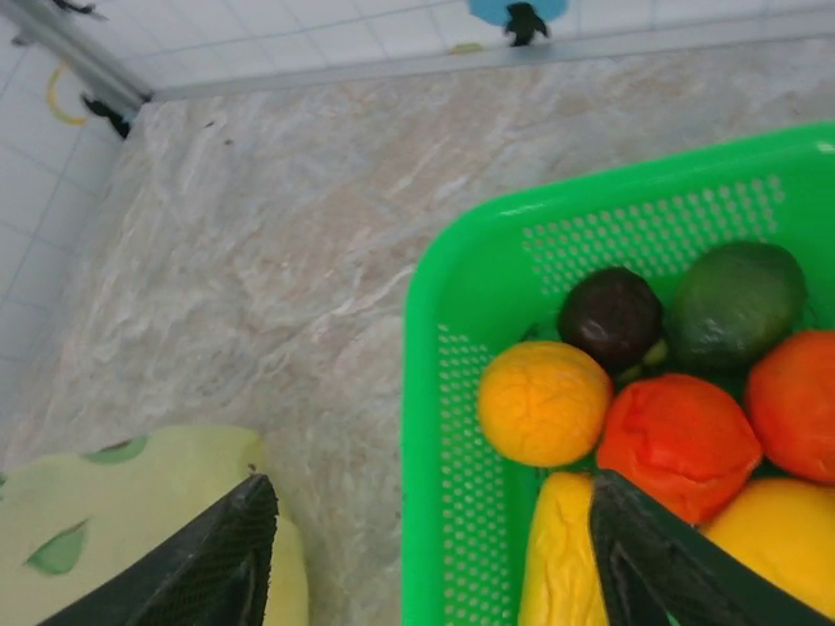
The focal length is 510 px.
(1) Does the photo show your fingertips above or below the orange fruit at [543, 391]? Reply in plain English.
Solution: In the photo, the fingertips are below the orange fruit at [543, 391].
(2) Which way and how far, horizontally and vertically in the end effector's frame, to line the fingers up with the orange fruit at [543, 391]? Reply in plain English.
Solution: In the gripper's frame, pointing the fingers straight at the orange fruit at [543, 391] calls for a shift of 60 mm to the right and 82 mm down.
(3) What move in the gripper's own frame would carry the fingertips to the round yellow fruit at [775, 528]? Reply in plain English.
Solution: For the tool tip to get to the round yellow fruit at [775, 528], move it 152 mm to the right, 109 mm down and 89 mm forward.
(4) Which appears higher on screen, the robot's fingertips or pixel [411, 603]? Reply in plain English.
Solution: The robot's fingertips are higher in the picture.
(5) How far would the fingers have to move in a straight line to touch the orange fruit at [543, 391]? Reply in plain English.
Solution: The orange fruit at [543, 391] sits 186 mm from the gripper's fingertips.
